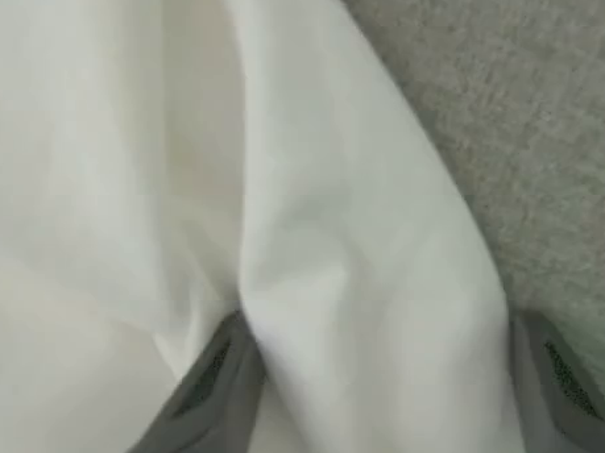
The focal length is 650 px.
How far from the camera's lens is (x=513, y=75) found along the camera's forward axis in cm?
9.3

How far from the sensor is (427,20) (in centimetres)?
9.6

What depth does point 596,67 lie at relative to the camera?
0.09 metres

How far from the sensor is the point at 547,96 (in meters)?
0.09

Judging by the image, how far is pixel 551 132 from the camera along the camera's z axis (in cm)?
9.2
